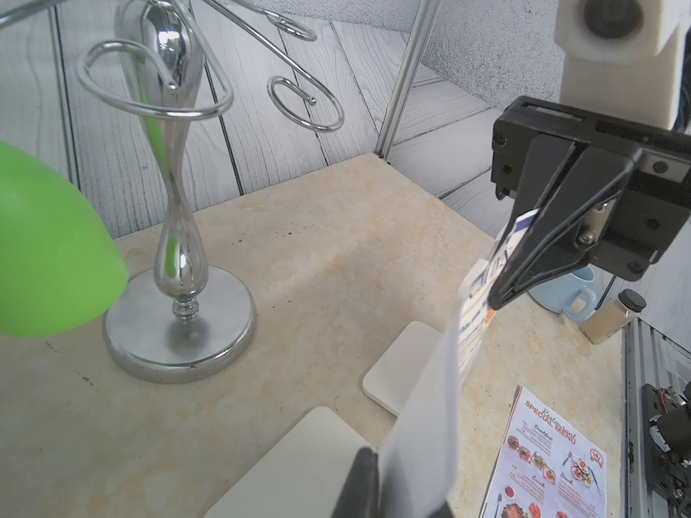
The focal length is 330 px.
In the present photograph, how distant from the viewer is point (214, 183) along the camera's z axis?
1.800 feet

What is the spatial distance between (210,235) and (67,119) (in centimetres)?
18.7

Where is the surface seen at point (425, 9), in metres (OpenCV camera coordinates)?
(0.172, -0.494, 0.698)

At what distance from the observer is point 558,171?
140mm

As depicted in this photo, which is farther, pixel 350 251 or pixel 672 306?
pixel 672 306

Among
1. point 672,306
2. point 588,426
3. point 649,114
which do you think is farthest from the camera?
point 672,306

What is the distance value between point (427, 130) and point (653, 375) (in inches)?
26.44

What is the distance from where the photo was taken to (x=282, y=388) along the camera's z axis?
371 millimetres

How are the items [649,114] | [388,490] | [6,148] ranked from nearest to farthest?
[388,490], [649,114], [6,148]

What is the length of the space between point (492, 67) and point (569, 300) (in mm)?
480

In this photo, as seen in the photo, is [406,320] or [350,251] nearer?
[406,320]

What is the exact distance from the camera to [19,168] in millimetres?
201

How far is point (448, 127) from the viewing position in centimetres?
77.5

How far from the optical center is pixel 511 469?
36.2cm

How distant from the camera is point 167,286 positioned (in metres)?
0.331

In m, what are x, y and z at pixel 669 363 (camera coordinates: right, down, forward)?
(0.638, 0.192, 0.566)

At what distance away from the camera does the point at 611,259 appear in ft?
0.532

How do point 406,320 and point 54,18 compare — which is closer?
point 54,18

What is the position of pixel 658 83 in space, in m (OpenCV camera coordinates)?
(0.137, -0.073, 0.132)

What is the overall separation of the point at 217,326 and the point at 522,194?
13.36 inches

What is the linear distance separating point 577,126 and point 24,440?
1.462 ft

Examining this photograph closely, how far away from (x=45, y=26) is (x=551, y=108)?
1.366 feet

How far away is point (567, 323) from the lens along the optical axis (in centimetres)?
58.5
